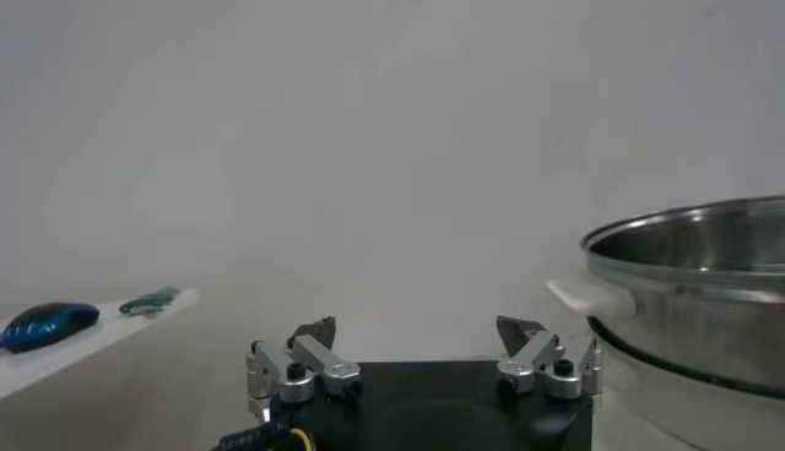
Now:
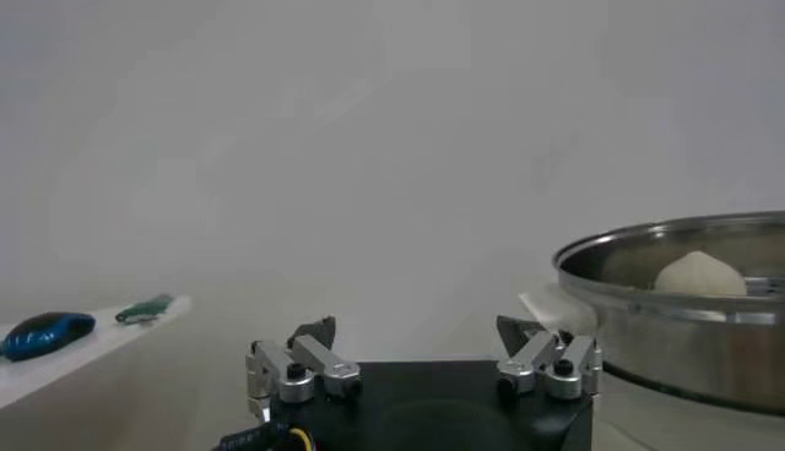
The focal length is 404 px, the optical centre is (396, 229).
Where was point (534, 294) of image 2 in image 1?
[562, 281]
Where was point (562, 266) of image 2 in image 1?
[593, 250]
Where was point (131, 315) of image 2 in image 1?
[136, 306]
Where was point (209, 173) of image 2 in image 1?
[215, 161]
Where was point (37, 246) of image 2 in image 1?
[41, 238]
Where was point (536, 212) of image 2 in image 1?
[554, 200]
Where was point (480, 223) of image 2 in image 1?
[495, 212]
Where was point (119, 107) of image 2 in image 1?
[123, 94]
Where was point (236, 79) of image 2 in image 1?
[242, 63]
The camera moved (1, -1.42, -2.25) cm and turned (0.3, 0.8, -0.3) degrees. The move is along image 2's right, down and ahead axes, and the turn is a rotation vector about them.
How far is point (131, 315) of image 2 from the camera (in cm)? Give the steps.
Same point in image 1: (136, 306)
Lens distortion: small
Corrected for the turn = (136, 306) rotated by (-0.3, -0.8, 0.3) degrees = (127, 308)
Disparity in y = 308 - 315 = -7 px, too small to triangulate
Depth ~ 50.5 cm
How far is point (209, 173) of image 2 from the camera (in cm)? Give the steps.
Same point in image 1: (215, 161)
Lens distortion: small
Corrected for the turn = (215, 161) rotated by (-0.3, -0.8, 0.3) degrees = (209, 162)
Disparity in y = 162 - 173 = -11 px
Pixels from centre = 162 - 229 = -67 px
Depth = (focal length * move down - pixels from centre * move ahead) / disparity = (404 * (-1.42) - (-67) * (-2.25)) / (-11) = (-573.68 - 150.75) / (-11) = -724.43 / (-11) = 65.9 cm
